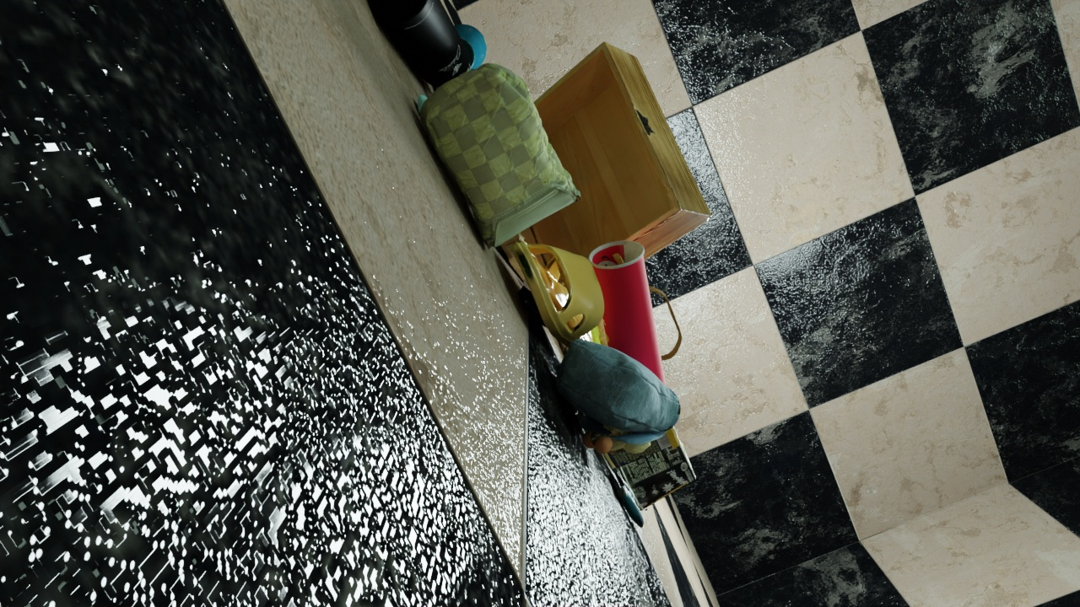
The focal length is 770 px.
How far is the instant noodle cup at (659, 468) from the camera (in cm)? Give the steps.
Opposite edges: (617, 472), (682, 442)
Actual size across the view ≈ 12.1 cm
Apparent size = √((682 - 617)² + (472 - 442)²) = 72 px
Depth = focal length · actual size / apparent size = 770 · 12.1 / 72 = 129.4 cm
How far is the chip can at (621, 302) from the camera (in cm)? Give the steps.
Opposite edges: (635, 241), (658, 377)
Actual size across the view ≈ 18.1 cm
Apparent size = √((658 - 635)² + (377 - 241)²) = 138 px
Depth = focal length · actual size / apparent size = 770 · 18.1 / 138 = 101.0 cm
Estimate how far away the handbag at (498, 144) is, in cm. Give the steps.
Opposite edges: (457, 76), (536, 223)
Actual size across the view ≈ 16.8 cm
Apparent size = √((536 - 457)² + (223 - 76)²) = 167 px
Depth = focal length · actual size / apparent size = 770 · 16.8 / 167 = 77.5 cm
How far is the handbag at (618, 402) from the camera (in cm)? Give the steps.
Opposite edges: (568, 346), (664, 434)
Actual size across the view ≈ 15.6 cm
Apparent size = √((664 - 568)² + (434 - 346)²) = 130 px
Depth = focal length · actual size / apparent size = 770 · 15.6 / 130 = 92.4 cm
